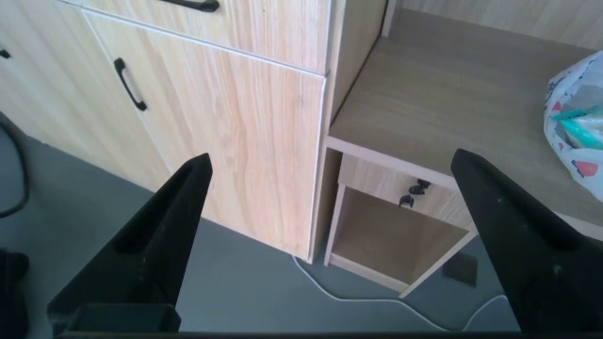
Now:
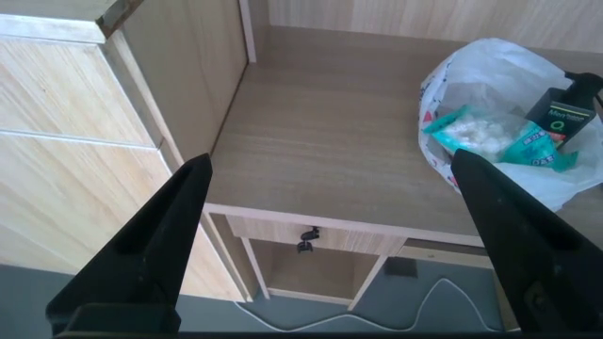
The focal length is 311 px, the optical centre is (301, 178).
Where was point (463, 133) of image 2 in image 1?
[594, 126]
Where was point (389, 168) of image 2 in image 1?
[506, 146]
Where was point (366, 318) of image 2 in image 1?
[416, 309]
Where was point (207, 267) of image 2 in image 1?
[295, 213]
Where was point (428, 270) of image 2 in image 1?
[488, 282]
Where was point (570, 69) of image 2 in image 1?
out of view
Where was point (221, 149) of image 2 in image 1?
[353, 99]
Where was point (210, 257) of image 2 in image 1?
[305, 201]
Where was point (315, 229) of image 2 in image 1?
[424, 184]
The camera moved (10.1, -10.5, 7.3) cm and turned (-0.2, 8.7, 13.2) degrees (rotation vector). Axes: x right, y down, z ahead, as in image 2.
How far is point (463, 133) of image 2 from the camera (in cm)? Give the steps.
In image 1: (594, 126)
Lens distortion: small
Corrected for the turn = (594, 126) rotated by (0.2, -8.7, -13.2) degrees = (499, 78)
Disparity in y = 78 - 133 = -55 px
Pixels from centre = 78 - 178 = -100 px
Depth = (focal length · move down - pixels from centre · move ahead) / disparity = (311 · (-10.5) - (-100) · 7.3) / (-55) = (-3265.5 - (-730)) / (-55) = -2535.5 / (-55) = 46.1 cm
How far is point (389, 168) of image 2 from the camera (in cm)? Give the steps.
In image 1: (506, 146)
Lens distortion: small
Corrected for the turn = (506, 146) rotated by (0.2, -8.7, -13.2) degrees = (433, 110)
Disparity in y = 110 - 168 = -58 px
Pixels from centre = 110 - 178 = -68 px
Depth = (focal length · move down - pixels from centre · move ahead) / disparity = (311 · (-10.5) - (-68) · 7.3) / (-58) = (-3265.5 - (-496.4)) / (-58) = -2769.1 / (-58) = 47.7 cm
